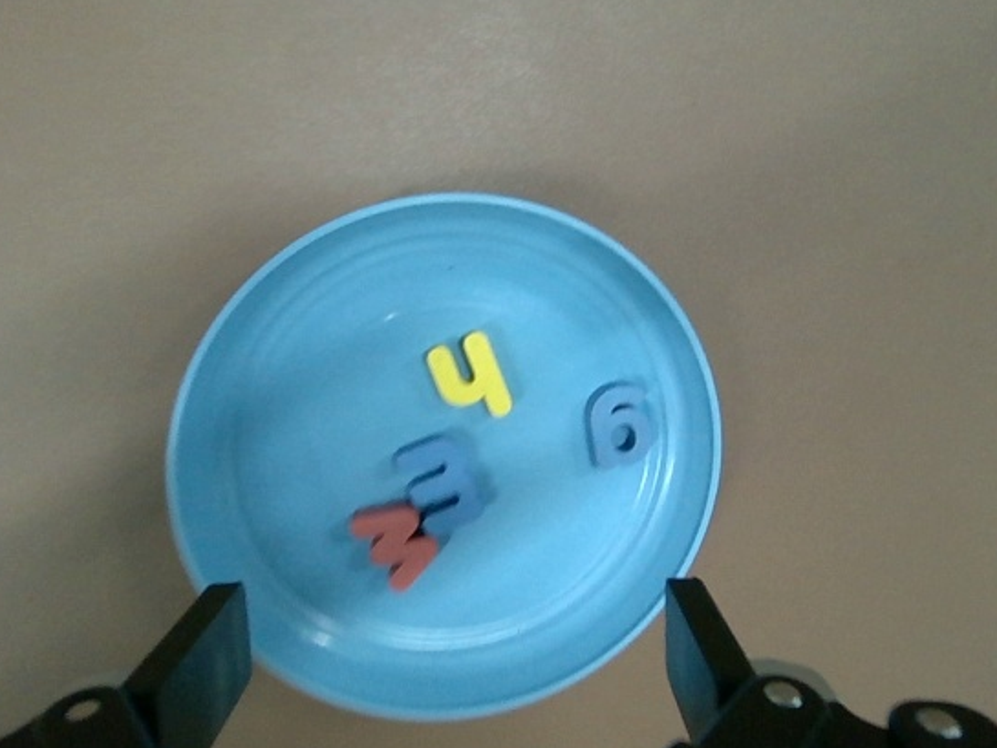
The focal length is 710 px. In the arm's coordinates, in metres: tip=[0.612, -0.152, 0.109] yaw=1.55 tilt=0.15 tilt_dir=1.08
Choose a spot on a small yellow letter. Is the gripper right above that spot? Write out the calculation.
Small yellow letter: at (487, 384)
Going straight down, the gripper lands at: (436, 439)
Error right in the image ≈ 0.020 m
Error up in the image ≈ 0.019 m
Image right, in the arm's axes = (cos(yaw), sin(yaw)) = (cos(1.55), sin(1.55)) = (0.021, 1.000)
Image up, in the arm's axes = (-sin(yaw), cos(yaw)) = (-1.000, 0.021)
Move = error right · image right + error up · image up = 0.020 · (0.021, 1.000) + 0.019 · (-1.000, 0.021) = (-0.019, 0.020) m
Goal = tip + move = (0.612, -0.152) + (-0.019, 0.020) = (0.593, -0.132) m
Distance to move = √((-0.019)² + 0.020²) = 0.028 m
Lined up (within 0.02 m)? 0.028 ≥ 0.02, so no
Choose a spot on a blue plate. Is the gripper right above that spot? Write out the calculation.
Blue plate: at (308, 388)
Going straight down, the gripper lands at: (436, 439)
Error right in the image ≈ -0.047 m
Error up in the image ≈ 0.021 m
Image right, in the arm's axes = (cos(yaw), sin(yaw)) = (cos(1.55), sin(1.55)) = (0.021, 1.000)
Image up, in the arm's axes = (-sin(yaw), cos(yaw)) = (-1.000, 0.021)
Move = error right · image right + error up · image up = -0.047 · (0.021, 1.000) + 0.021 · (-1.000, 0.021) = (-0.022, -0.047) m
Goal = tip + move = (0.612, -0.152) + (-0.022, -0.047) = (0.590, -0.199) m
Distance to move = √((-0.022)² + (-0.047)²) = 0.052 m
Lined up (within 0.02 m)? 0.052 ≥ 0.02, so no
